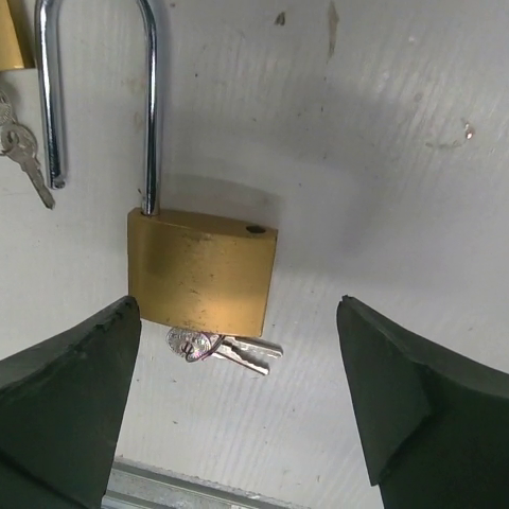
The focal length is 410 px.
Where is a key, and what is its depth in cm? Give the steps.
Location: (19, 142)
Edges: (9, 124), (52, 208)
Size in the image = √((52 - 9)² + (208 - 124)²) = 94 px
Real size ≈ 3.5 cm
Distance from the camera = focal length · real size / size in the image = 410 · 3.5 / 94 = 15.3 cm
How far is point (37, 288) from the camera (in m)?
0.19
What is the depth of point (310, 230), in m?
0.16
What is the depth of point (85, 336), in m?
0.10
